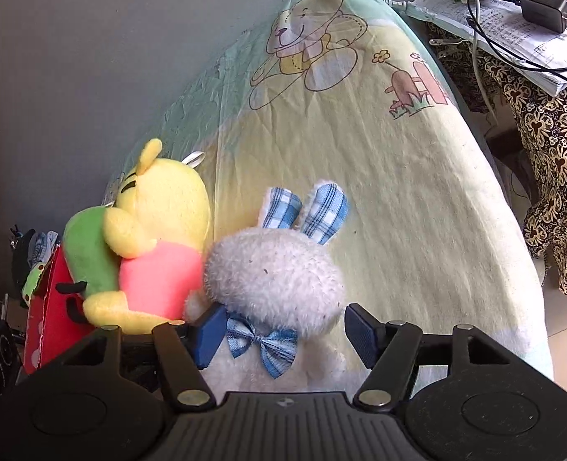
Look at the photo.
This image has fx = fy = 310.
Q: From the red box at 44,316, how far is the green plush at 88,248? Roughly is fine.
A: 13 centimetres
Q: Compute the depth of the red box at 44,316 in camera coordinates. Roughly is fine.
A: 26 centimetres
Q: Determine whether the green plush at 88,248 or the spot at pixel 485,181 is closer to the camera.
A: the spot at pixel 485,181
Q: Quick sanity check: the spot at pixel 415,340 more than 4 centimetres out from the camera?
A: yep
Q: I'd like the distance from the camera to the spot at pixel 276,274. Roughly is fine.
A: 11 centimetres
